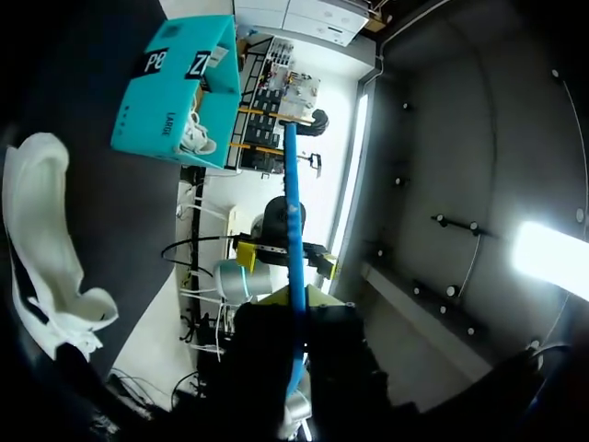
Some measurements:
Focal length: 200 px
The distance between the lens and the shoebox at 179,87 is 0.20 m.
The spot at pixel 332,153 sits 3.28 m from the camera.
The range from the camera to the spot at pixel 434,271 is 2.12 m.
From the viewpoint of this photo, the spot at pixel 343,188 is 3.30 m away.
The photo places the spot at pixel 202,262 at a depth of 3.23 m.
